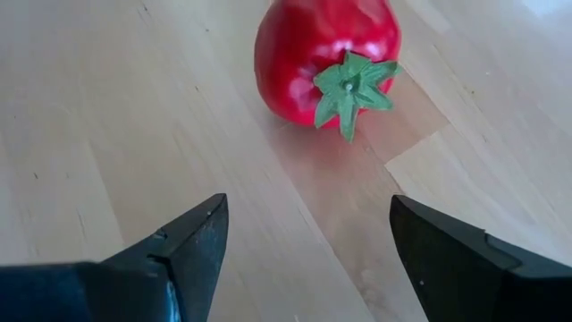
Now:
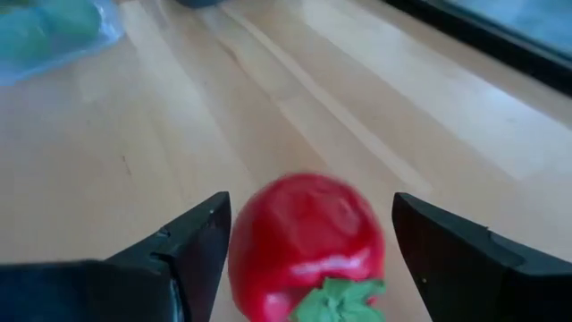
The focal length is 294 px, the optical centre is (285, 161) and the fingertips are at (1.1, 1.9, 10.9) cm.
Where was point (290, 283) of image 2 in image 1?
[316, 62]
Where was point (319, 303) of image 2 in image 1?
[337, 85]
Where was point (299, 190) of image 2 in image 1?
out of view
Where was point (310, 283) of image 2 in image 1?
[333, 59]
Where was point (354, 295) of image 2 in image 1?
[369, 78]
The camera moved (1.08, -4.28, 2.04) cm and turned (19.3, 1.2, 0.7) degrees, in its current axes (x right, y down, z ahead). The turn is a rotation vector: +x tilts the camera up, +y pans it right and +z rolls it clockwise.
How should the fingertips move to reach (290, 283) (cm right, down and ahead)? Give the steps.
Same point in image 1: (316, 62)
Lens distortion: small
With the camera's turn undone = (316, 62) rotated by (-19.3, -1.2, -0.7) degrees = (308, 164)
Shift in y = 164 - 283 = -119 px
Pixels from centre = 164 - 161 = 3 px
Depth = (focal length * move down - pixels from centre * move ahead) / shift = (294 * (-4.28) - 3 * 2.04) / (-119) = (-1258.32 - 6.12) / (-119) = -1264.44 / (-119) = 10.6 cm
Right of the camera = (x - centre x) * depth / focal length = (290 - 285) * 10.6 / 294 = 0.2 cm
Down from the camera = (y - centre y) * depth / focal length = (283 - 161) * 10.6 / 294 = 4.4 cm
From the fingertips = (right, down, depth) - fingertips = (0.2, 4.4, 10.6) - (1.1, 1.9, 10.9) = (-0.9, 2.5, -0.3) cm
If I closed now, would that point be between the fingertips? no
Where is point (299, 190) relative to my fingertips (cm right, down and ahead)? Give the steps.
Same point in image 1: out of view, so can't triangulate
Depth by eye ≈ 11.9 cm
Right of the camera = (x - centre x) * depth / focal length = (299 - 285) * 11.9 / 294 = 0.6 cm
Down from the camera = (y - centre y) * depth / focal length = (190 - 161) * 11.9 / 294 = 1.2 cm
From the fingertips = (right, down, depth) - fingertips = (0.6, 1.2, 11.9) - (1.1, 1.9, 10.9) = (-0.5, -0.7, 1.0) cm
If I closed now, would that point be between the fingertips? maybe
